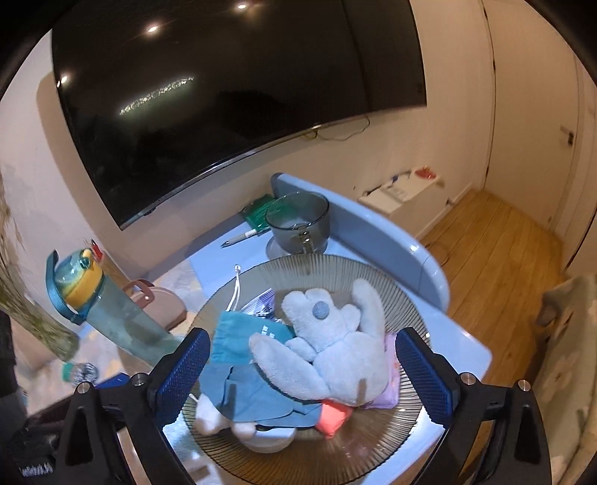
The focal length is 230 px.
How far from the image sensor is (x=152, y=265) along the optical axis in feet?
1.559

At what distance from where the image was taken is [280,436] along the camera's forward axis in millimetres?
182

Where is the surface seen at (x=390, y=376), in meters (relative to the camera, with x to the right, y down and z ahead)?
(0.086, 0.108, 0.191)

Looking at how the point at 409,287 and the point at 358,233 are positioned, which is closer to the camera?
the point at 409,287

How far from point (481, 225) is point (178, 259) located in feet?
6.247

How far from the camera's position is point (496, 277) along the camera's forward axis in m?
1.057

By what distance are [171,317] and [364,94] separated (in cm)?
63.0

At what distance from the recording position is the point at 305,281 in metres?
0.331

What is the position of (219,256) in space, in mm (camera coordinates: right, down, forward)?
(-165, -18, 449)

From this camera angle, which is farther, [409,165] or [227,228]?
[409,165]

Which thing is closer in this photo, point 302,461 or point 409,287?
point 302,461

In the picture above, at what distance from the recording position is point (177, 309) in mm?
330

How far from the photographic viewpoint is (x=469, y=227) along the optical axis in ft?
4.451

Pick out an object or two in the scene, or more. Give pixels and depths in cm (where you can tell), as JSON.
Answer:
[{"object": "ribbed glass bowl", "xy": [377, 444]}, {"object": "grey glass cup", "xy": [299, 224]}, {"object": "green packet", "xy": [258, 211], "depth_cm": 50.6}, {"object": "pen", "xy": [244, 236], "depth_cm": 46.5}]

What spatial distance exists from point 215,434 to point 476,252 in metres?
1.643

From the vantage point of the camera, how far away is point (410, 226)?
1.175 metres

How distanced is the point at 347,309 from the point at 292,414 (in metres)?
0.120

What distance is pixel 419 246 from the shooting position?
279mm
